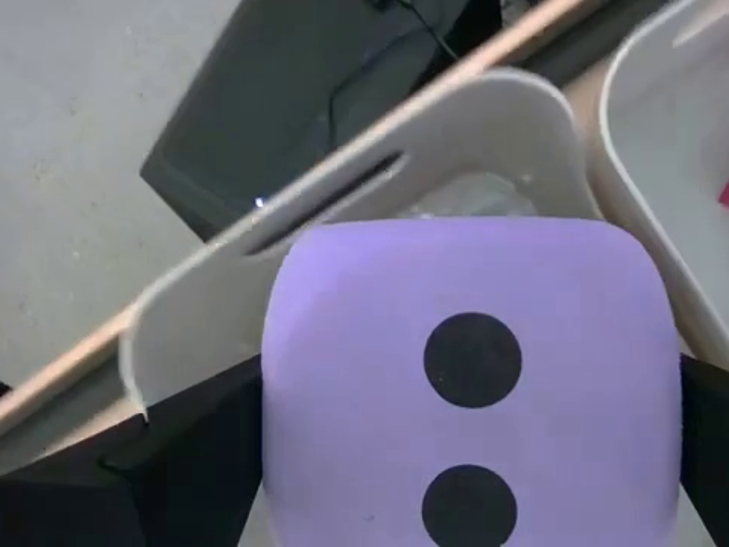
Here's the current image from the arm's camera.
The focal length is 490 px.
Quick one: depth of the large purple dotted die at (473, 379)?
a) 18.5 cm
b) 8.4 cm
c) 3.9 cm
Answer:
b
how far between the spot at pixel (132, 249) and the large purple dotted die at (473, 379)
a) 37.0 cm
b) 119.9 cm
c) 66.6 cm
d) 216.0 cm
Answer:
b
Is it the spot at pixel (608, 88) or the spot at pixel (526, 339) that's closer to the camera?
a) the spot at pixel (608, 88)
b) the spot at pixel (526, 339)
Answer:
b
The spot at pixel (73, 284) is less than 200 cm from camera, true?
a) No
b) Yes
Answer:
b
